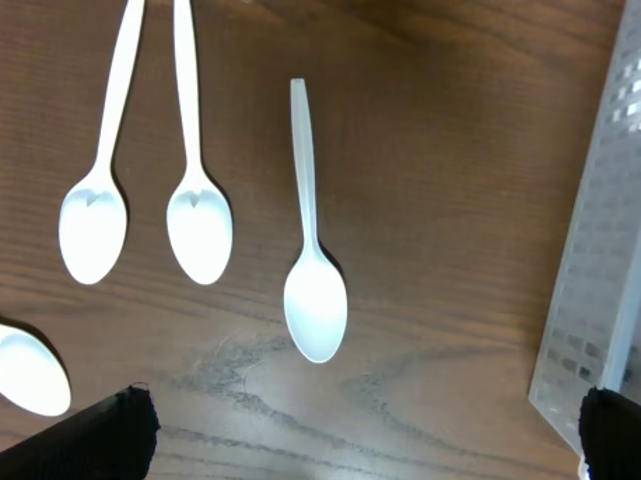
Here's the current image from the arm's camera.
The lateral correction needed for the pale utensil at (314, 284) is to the left.
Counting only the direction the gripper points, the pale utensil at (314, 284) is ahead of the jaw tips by seventeen centimetres.
